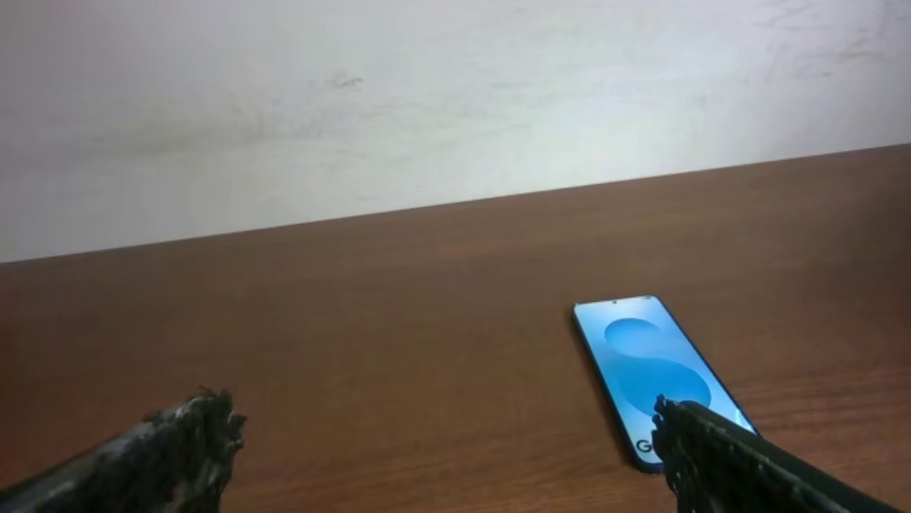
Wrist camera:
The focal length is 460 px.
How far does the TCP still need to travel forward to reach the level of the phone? 19.5 cm
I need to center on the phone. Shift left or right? right
